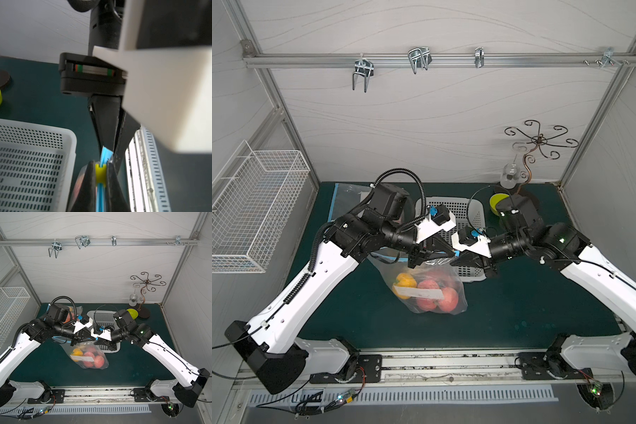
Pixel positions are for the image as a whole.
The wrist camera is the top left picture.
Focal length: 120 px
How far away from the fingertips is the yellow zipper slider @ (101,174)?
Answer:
0.007 metres.
